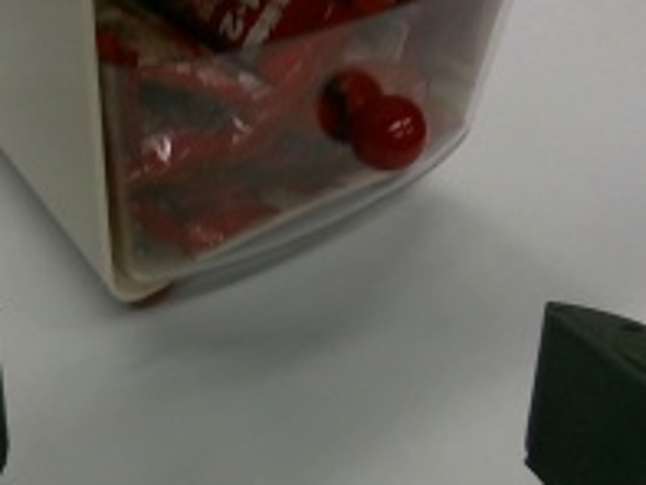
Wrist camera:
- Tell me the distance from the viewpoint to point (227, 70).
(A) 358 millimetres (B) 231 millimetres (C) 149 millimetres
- (C)
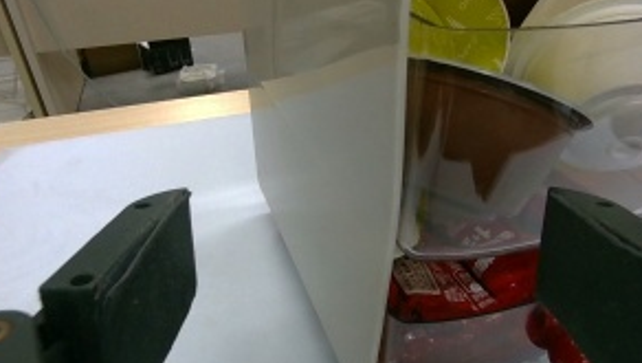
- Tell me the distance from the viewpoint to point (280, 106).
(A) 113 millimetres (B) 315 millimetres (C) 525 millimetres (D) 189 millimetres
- (D)
